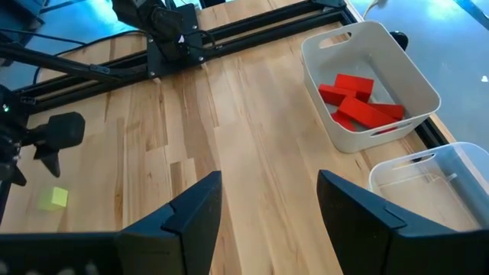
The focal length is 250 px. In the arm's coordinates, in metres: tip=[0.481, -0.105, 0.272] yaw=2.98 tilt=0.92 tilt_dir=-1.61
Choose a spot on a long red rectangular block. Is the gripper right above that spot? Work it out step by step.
Long red rectangular block: pixel (333, 95)
Going straight down, the gripper lands at: (290, 253)
Gap right in the picture ≈ 0.093 m
Gap up in the picture ≈ 0.237 m
Picture right, in the arm's axes = (cos(yaw), sin(yaw)) = (cos(2.98), sin(2.98)) = (-0.987, 0.161)
Picture up, in the arm's axes = (-sin(yaw), cos(yaw)) = (-0.161, -0.987)
Move = gap right * picture right + gap up * picture up = 0.093 * (-0.987, 0.161) + 0.237 * (-0.161, -0.987) = (-0.130, -0.219) m
Target = tip + move = (0.481, -0.105) + (-0.130, -0.219) = (0.351, -0.324) m
Distance to move = sqrt((-0.130)^2 + (-0.219)^2) = 0.255 m
Lined up (within 0.02 m)? 0.255 >= 0.02, so no
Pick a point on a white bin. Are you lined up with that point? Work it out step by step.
White bin: pixel (369, 56)
Going straight down, the gripper lands at: (290, 253)
Gap right in the picture ≈ 0.172 m
Gap up in the picture ≈ 0.322 m
Picture right, in the arm's axes = (cos(yaw), sin(yaw)) = (cos(2.98), sin(2.98)) = (-0.987, 0.161)
Picture up, in the arm's axes = (-sin(yaw), cos(yaw)) = (-0.161, -0.987)
Move = gap right * picture right + gap up * picture up = 0.172 * (-0.987, 0.161) + 0.322 * (-0.161, -0.987) = (-0.222, -0.290) m
Target = tip + move = (0.481, -0.105) + (-0.222, -0.290) = (0.259, -0.395) m
Distance to move = sqrt((-0.222)^2 + (-0.290)^2) = 0.365 m
Lined up (within 0.02 m)? 0.365 >= 0.02, so no
